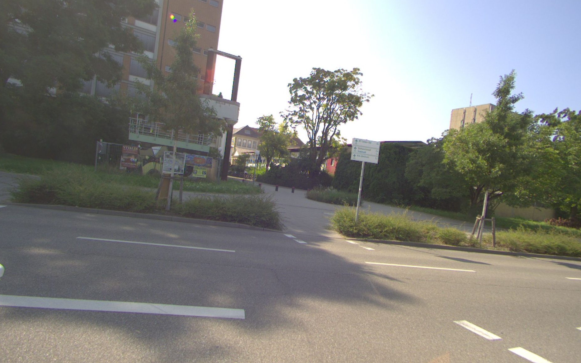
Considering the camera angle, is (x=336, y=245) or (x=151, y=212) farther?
(x=151, y=212)

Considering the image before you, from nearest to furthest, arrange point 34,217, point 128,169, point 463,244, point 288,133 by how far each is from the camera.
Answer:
point 34,217 < point 463,244 < point 128,169 < point 288,133

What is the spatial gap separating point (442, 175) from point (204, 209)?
17.1 metres

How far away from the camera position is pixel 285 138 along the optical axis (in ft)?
166

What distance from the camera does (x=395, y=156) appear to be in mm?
30004

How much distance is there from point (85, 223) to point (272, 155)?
142 ft

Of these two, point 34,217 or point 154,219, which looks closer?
point 34,217

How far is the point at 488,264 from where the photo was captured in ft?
29.4

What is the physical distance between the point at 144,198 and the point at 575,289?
11.5 meters

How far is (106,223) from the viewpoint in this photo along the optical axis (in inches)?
297

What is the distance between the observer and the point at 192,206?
9.51m

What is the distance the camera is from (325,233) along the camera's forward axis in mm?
10427

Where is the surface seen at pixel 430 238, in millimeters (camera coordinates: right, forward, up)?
(5358, 11711, -2122)

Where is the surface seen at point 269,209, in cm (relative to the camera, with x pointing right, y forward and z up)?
(-71, 1026, -92)

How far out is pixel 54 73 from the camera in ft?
56.0

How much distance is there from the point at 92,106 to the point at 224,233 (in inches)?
631

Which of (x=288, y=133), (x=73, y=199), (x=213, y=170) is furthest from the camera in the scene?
(x=288, y=133)

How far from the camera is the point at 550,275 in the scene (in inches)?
331

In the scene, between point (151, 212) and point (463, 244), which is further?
point (463, 244)

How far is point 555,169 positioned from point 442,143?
7.31 meters

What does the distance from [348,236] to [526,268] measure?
5.26 meters

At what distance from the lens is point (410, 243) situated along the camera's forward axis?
1066 cm

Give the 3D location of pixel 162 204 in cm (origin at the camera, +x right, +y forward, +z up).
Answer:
(-420, 1005, -71)
